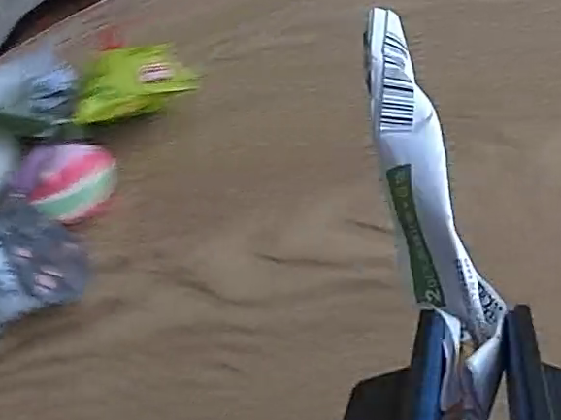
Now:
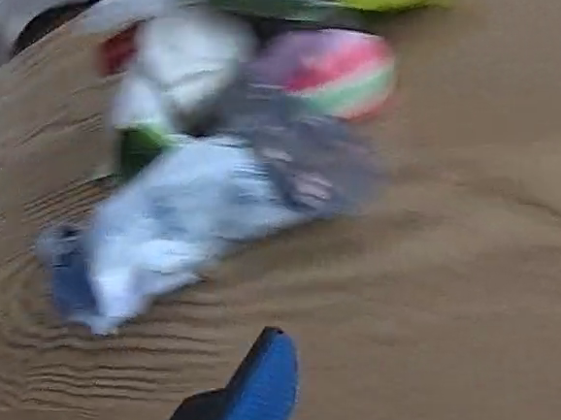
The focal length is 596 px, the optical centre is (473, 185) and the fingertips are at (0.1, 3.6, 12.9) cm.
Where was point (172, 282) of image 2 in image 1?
out of view
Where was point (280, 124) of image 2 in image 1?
[30, 226]
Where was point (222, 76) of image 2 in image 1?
out of view
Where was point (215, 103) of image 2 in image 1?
out of view
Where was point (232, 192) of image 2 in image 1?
out of view
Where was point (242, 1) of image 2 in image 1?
[2, 121]
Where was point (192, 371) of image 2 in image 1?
out of view
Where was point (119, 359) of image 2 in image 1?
out of view
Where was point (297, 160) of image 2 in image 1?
[39, 256]
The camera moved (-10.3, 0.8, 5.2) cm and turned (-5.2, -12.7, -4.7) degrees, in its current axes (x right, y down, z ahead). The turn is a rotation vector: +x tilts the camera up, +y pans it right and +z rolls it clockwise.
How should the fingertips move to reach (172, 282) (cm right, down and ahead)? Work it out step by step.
Same point in image 1: out of view, so can't triangulate
Depth by eye ~ 25.1 cm
Right of the camera ~ -14.1 cm
Down from the camera ~ 4.6 cm
From the fingertips = (right, down, depth) - fingertips = (-14.1, 4.6, 25.1) - (0.1, 3.6, 12.9) = (-14.2, 1.0, 12.2) cm
Between the fingers? no
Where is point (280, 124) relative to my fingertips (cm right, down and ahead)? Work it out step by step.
Same point in image 1: (30, 226)
Lens distortion: too large to triangulate
Depth by eye ~ 26.6 cm
Right of the camera ~ -9.0 cm
Down from the camera ~ -2.8 cm
From the fingertips = (right, down, depth) - fingertips = (-9.0, -2.8, 26.6) - (0.1, 3.6, 12.9) = (-9.1, -6.4, 13.7) cm
Between the fingers? no
